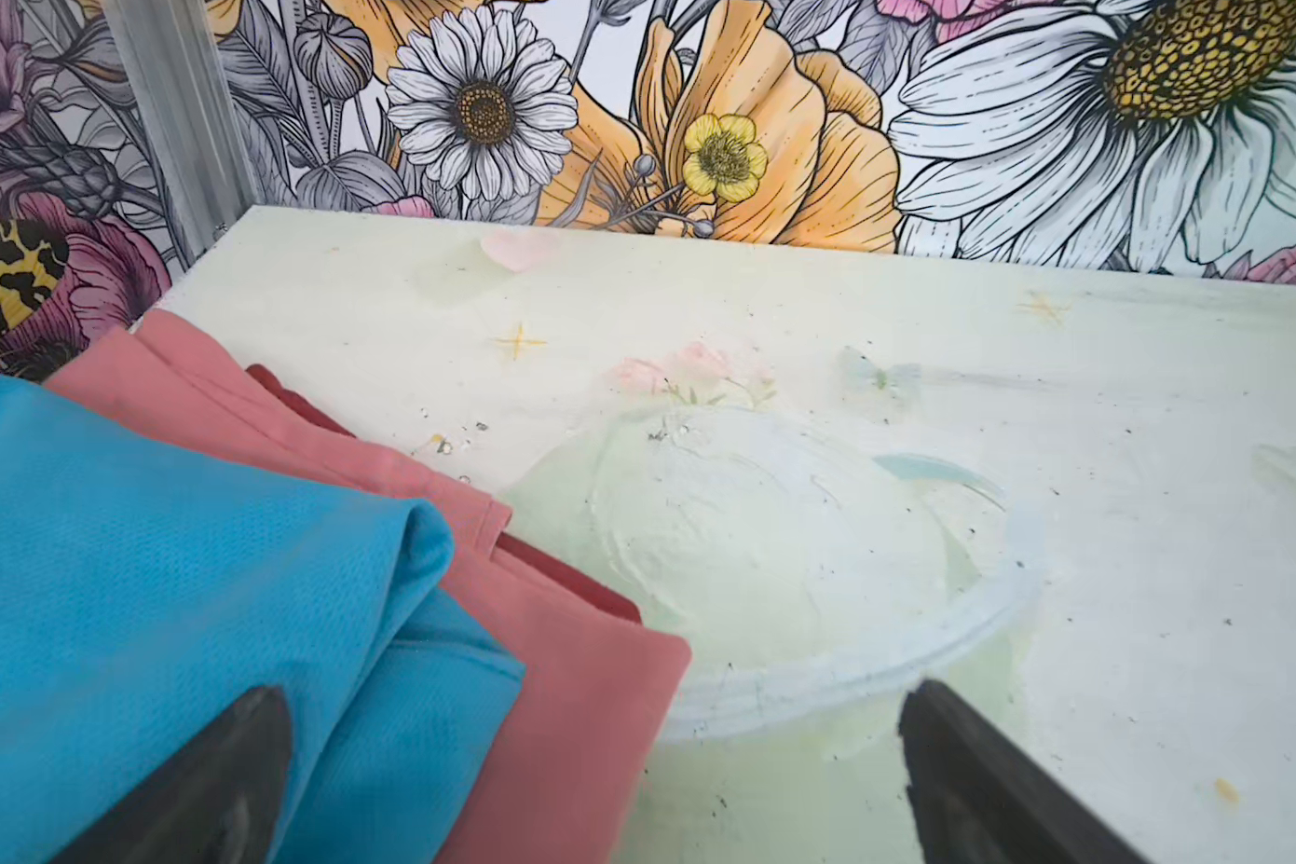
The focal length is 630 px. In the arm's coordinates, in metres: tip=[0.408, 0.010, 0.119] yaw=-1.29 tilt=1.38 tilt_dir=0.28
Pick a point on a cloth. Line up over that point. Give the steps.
Cloth: at (15, 586)
Going straight down, the gripper lands at: (580, 856)
Offset right in the image ≈ -0.117 m
Offset up in the image ≈ 0.033 m
Image right, in the arm's axes = (cos(yaw), sin(yaw)) = (cos(-1.29), sin(-1.29)) = (0.277, -0.961)
Image up, in the arm's axes = (-sin(yaw), cos(yaw)) = (0.961, 0.277)
Move = offset right × image right + offset up × image up = -0.117 × (0.277, -0.961) + 0.033 × (0.961, 0.277) = (-0.001, 0.122) m
New position = tip + move = (0.408, 0.010) + (-0.001, 0.122) = (0.407, 0.132) m
Distance to move = √((-0.001)² + 0.122²) = 0.122 m
Lined up before the move (within 0.02 m)? 0.122 ≥ 0.02, so no
